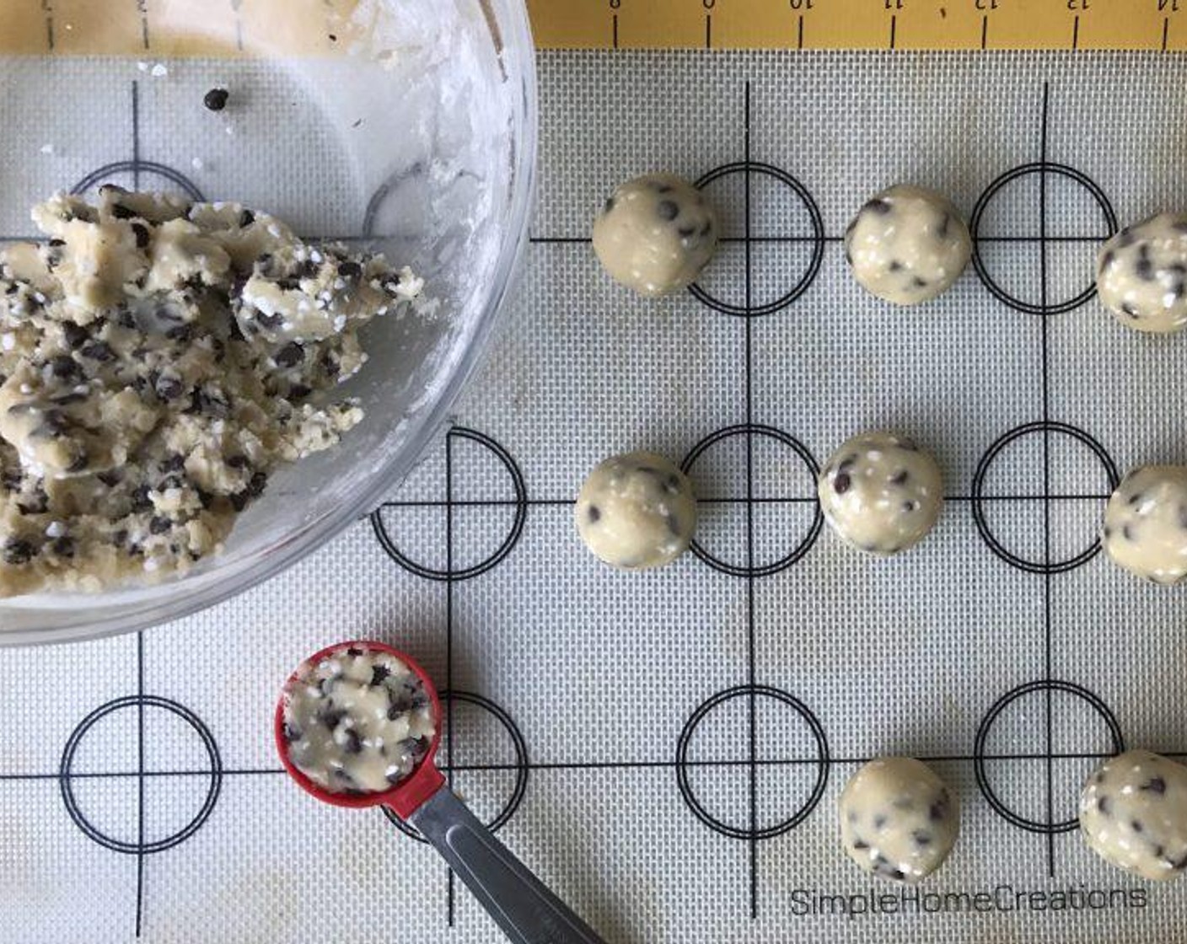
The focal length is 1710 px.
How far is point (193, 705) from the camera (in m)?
0.475
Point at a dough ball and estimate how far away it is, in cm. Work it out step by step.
Pixel: (907, 244)
Opposite edges: (845, 257), (968, 233)
Size in pixels = sqrt((968 - 845)^2 + (257 - 233)^2) = 125 px
Real size ≈ 3.4 cm
Depth = focal length * real size / size in pixels = 1710 * 3.4 / 125 = 46.5 cm
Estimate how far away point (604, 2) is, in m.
0.477
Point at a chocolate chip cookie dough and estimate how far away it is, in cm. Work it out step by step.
Pixel: (357, 721)
Opposite edges: (284, 734), (431, 708)
Size in pixels = sqrt((431 - 284)^2 + (734 - 708)^2) = 149 px
Real size ≈ 4.1 cm
Depth = focal length * real size / size in pixels = 1710 * 4.1 / 149 = 47.1 cm
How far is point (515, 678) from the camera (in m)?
0.479
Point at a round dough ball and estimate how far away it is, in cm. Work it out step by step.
Pixel: (881, 493)
Opposite edges: (825, 464), (936, 520)
Size in pixels = sqrt((936 - 825)^2 + (520 - 464)^2) = 124 px
Real size ≈ 3.4 cm
Depth = focal length * real size / size in pixels = 1710 * 3.4 / 124 = 46.9 cm
